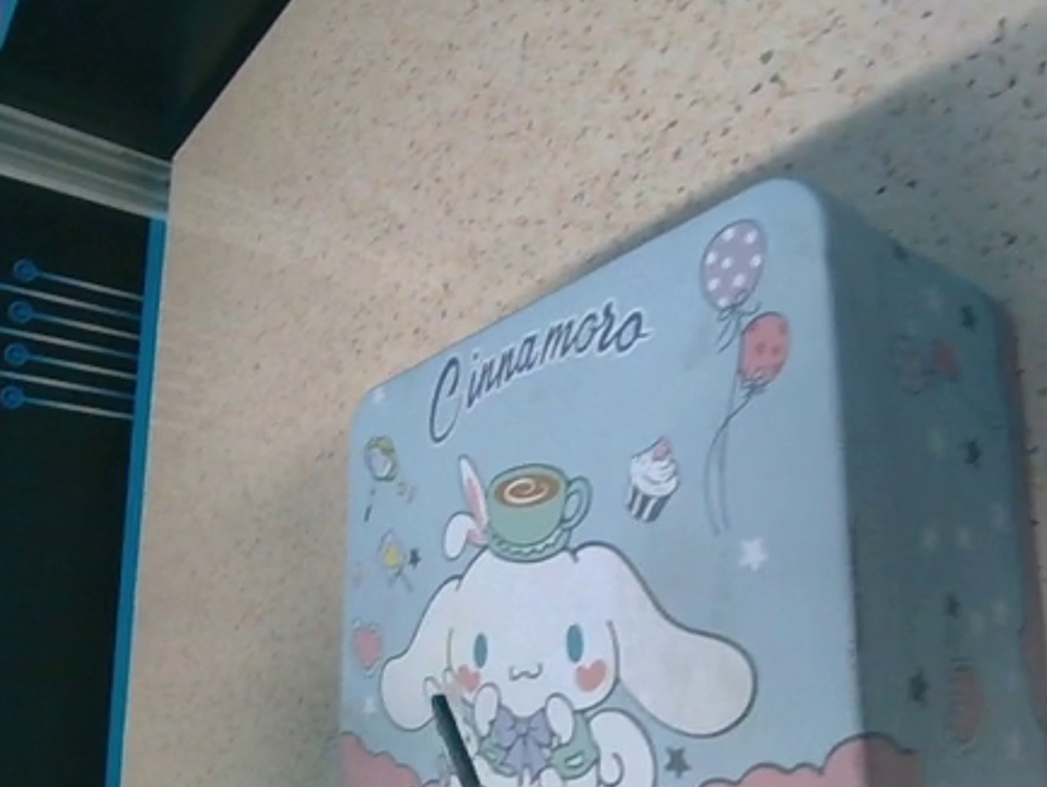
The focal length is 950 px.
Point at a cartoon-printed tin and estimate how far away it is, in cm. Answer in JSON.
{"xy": [691, 525], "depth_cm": 18.0}
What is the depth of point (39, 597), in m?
0.764
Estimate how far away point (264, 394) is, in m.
0.561
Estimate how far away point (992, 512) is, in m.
0.189
